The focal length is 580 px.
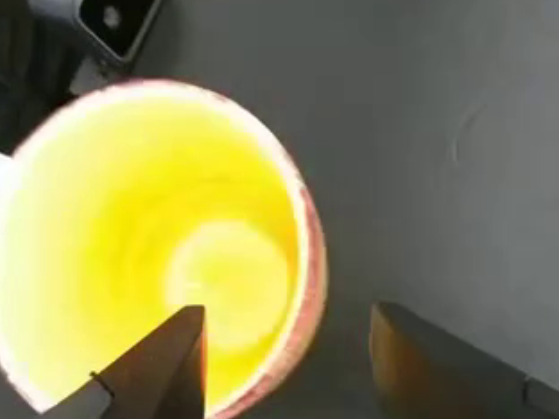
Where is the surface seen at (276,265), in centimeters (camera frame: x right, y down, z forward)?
(-0.1, 2.1, 21.4)

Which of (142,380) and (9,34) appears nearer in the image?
(142,380)

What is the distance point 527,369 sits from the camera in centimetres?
20.3

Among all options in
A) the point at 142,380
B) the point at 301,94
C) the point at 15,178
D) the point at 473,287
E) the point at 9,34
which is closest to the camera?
the point at 142,380

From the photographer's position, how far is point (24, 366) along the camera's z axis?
12.1 cm

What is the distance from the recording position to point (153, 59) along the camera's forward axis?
0.25 m

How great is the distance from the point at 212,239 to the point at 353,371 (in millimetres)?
71

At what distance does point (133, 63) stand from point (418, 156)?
0.13 meters

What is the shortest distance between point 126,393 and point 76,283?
3.63 inches

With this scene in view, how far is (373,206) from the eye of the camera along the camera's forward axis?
0.22m

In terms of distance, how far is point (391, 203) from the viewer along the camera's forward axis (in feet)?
0.73

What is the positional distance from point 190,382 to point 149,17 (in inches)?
8.06

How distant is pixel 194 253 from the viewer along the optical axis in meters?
0.22

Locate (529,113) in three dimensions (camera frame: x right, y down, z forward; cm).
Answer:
(9.0, -3.5, 22.2)

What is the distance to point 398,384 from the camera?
0.09m

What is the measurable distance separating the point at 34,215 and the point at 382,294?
0.421ft

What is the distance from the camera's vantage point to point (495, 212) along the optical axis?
21.6cm

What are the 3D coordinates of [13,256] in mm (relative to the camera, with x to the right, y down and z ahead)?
(-63, 11, 133)

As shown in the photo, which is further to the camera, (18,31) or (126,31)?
(18,31)

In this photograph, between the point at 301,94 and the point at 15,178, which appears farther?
the point at 301,94

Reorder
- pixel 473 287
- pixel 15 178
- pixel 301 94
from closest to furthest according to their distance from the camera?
1. pixel 15 178
2. pixel 473 287
3. pixel 301 94

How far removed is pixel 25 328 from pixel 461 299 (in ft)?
0.48

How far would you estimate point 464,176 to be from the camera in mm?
221
